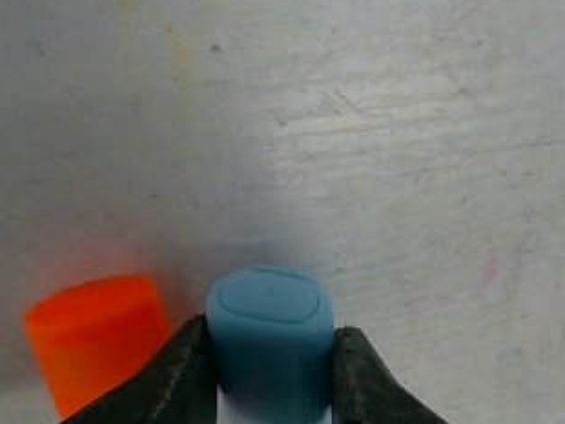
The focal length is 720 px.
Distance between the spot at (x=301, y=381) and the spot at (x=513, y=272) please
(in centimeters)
6.4 cm
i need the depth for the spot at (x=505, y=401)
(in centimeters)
18.6 cm
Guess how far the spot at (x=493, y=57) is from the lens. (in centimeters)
14.5 cm
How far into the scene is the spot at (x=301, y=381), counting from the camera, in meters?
0.134 m
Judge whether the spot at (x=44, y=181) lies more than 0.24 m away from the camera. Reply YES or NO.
NO
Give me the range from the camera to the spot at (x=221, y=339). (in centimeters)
13.3 cm
